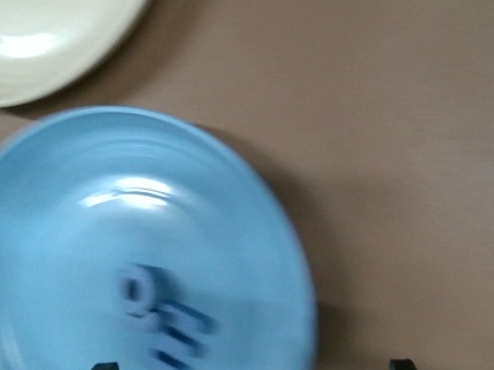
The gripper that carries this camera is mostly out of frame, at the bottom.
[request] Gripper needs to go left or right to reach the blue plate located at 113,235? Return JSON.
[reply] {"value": "left"}
